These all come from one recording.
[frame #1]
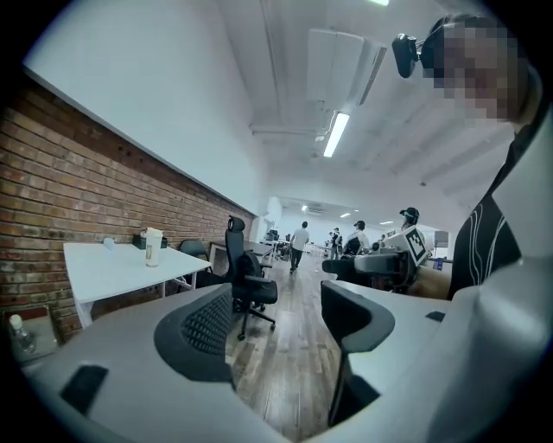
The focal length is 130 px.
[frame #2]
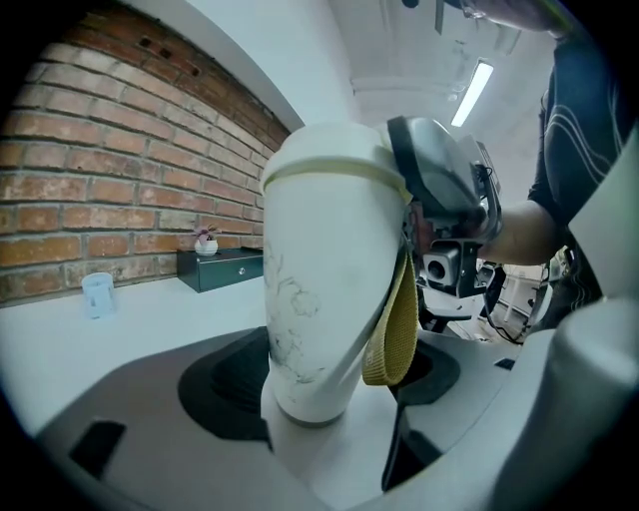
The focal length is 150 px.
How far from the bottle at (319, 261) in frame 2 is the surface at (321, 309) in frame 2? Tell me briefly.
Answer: Estimated: 0.02 metres.
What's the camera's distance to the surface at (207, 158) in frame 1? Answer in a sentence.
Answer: Its depth is about 1.18 metres.
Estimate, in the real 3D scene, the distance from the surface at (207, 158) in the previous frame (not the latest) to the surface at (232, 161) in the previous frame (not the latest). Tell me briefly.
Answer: About 0.54 metres apart.
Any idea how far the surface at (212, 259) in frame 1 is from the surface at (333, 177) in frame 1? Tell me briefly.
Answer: About 3.44 metres apart.
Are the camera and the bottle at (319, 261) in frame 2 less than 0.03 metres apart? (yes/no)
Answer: no
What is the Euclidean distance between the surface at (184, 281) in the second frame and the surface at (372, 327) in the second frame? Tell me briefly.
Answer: About 0.43 metres apart.
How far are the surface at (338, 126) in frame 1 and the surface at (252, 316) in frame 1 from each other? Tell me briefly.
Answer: Close to 2.86 metres.
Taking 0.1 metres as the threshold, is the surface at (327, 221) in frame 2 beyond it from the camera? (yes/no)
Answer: no
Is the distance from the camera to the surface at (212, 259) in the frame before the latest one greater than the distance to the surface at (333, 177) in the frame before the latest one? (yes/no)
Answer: no
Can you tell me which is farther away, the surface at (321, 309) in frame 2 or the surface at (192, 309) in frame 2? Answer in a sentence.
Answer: The surface at (192, 309) in frame 2 is the more distant one.
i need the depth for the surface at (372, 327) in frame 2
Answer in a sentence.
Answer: The camera is 0.06 metres from the surface at (372, 327) in frame 2.
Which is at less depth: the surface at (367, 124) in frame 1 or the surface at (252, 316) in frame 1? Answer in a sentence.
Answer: Pretty sure it's the surface at (252, 316) in frame 1.
